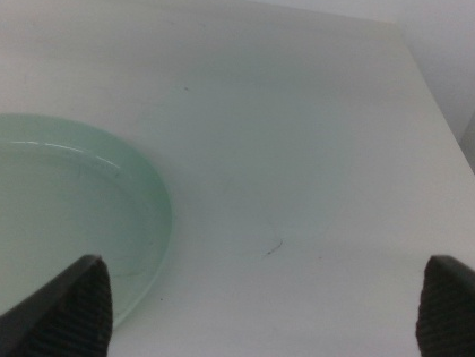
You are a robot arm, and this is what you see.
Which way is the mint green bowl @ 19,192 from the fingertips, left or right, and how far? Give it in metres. 0.138 m to the left, more or less.
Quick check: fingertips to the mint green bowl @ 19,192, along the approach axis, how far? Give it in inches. Still 7.0 in.
